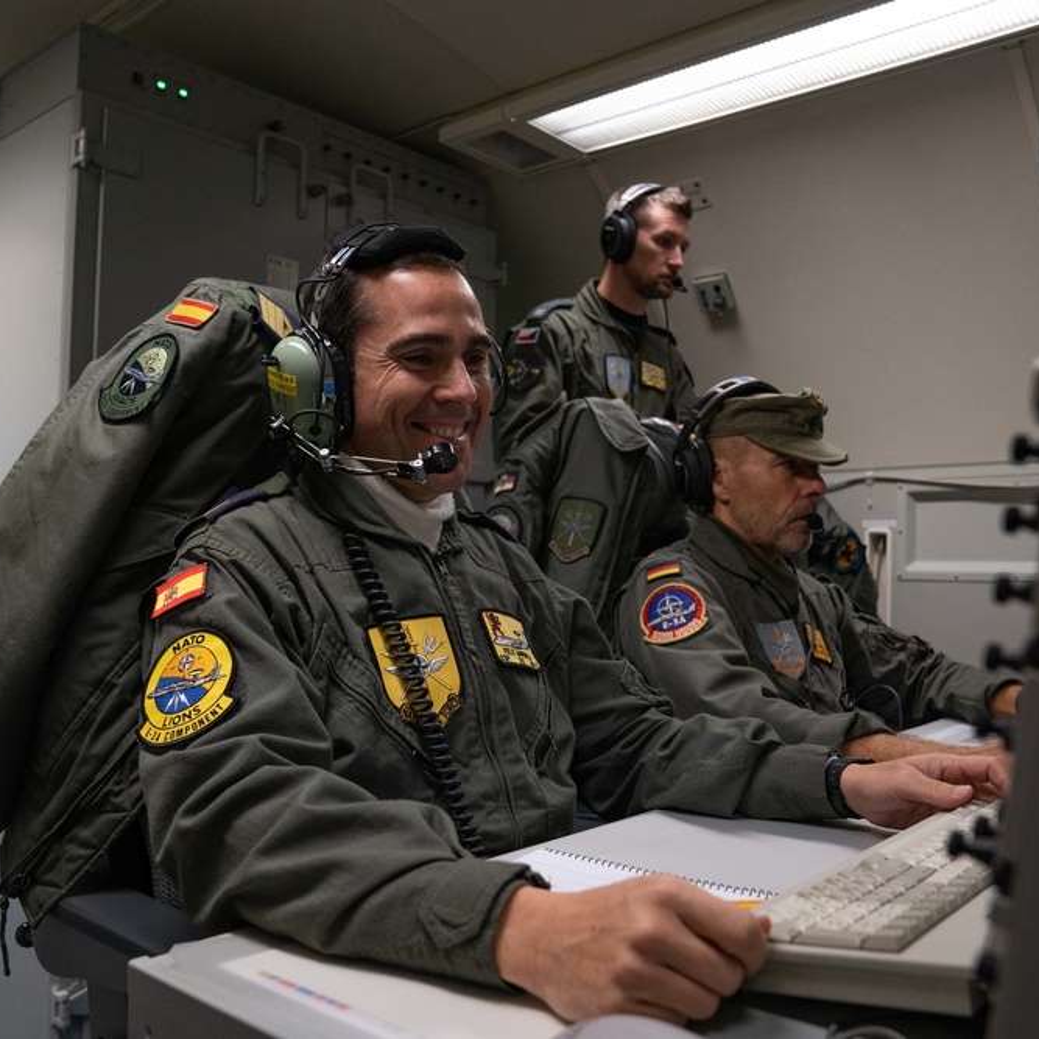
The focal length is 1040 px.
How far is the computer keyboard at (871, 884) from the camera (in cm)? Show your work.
Edges: (770, 936), (995, 817)
Real size: about 20.3 cm
Size in the image = sqrt((995 - 770)^2 + (936 - 817)^2) = 255 px
Depth = focal length * real size / size in the image = 1040 * 20.3 / 255 = 82.8 cm
